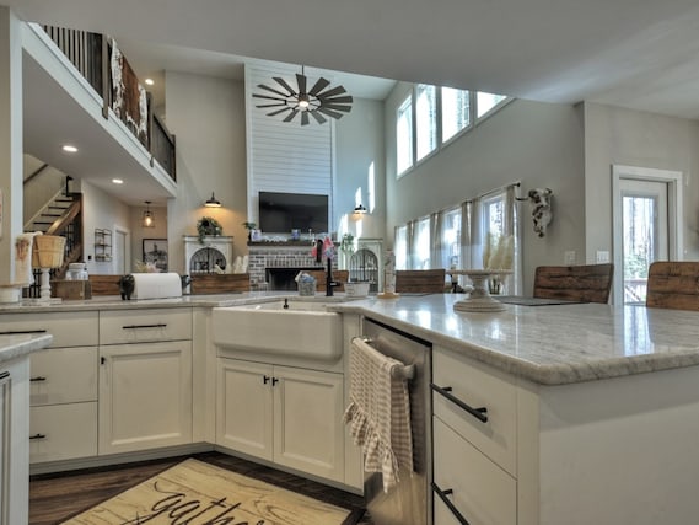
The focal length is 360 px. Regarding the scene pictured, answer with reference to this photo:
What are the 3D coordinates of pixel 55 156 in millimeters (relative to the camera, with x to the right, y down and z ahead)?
(-3571, -1289, 4584)

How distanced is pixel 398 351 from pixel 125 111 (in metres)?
4.81

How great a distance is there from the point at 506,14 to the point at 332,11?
1.07m

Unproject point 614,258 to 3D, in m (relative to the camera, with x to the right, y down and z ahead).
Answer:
(2.50, -0.03, 3.31)

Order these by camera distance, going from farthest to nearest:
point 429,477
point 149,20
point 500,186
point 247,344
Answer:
point 500,186 > point 149,20 > point 247,344 > point 429,477

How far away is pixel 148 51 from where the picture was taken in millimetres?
6816

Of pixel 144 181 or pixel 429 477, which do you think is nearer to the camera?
pixel 429 477

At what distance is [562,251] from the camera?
138 inches

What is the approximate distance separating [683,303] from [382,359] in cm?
121

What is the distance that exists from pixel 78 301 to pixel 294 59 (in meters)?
2.21

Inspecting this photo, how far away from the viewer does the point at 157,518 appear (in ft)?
5.54

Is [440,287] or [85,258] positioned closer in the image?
[440,287]

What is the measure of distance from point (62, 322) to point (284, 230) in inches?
211

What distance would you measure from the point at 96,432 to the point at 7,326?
2.33 ft

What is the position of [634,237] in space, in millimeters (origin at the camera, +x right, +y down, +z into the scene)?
(2884, -248, 3555)

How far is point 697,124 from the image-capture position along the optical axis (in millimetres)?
3647

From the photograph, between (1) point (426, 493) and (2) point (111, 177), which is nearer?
(1) point (426, 493)

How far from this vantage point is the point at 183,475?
6.69 feet

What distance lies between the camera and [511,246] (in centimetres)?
129

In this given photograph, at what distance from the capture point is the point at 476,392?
0.73 metres

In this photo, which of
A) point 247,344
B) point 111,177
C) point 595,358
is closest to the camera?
point 595,358

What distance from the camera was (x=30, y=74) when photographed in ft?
8.81

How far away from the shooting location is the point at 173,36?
97.9 inches
